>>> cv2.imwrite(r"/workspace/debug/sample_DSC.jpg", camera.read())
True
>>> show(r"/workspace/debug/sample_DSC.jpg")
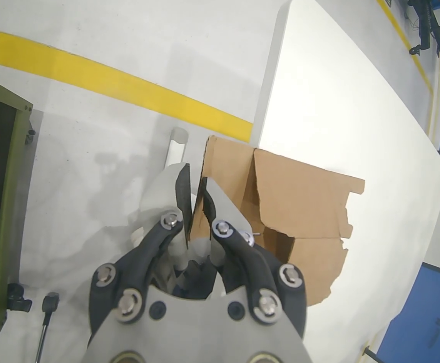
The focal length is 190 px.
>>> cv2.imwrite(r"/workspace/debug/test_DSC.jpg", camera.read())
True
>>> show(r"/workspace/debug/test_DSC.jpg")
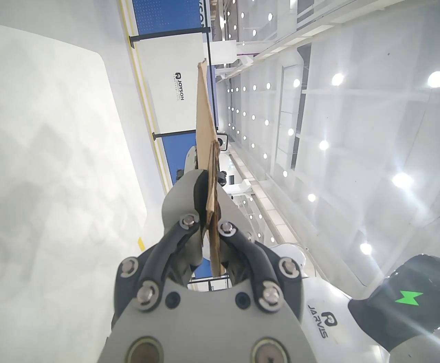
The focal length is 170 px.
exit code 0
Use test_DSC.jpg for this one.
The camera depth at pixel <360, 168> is 3.635 metres.
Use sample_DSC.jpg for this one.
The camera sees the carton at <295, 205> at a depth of 0.167 metres.
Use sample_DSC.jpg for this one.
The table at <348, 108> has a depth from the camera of 0.229 metres.
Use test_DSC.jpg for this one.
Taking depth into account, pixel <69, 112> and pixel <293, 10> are 6.493 metres apart.
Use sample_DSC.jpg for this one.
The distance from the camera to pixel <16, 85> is 0.462 metres.
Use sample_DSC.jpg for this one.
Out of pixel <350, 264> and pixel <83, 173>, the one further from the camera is pixel <83, 173>.
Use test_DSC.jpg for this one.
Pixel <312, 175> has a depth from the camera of 4.996 metres.
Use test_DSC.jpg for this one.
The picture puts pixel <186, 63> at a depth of 2.503 metres.
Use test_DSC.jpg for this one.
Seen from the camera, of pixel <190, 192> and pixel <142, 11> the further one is pixel <142, 11>.
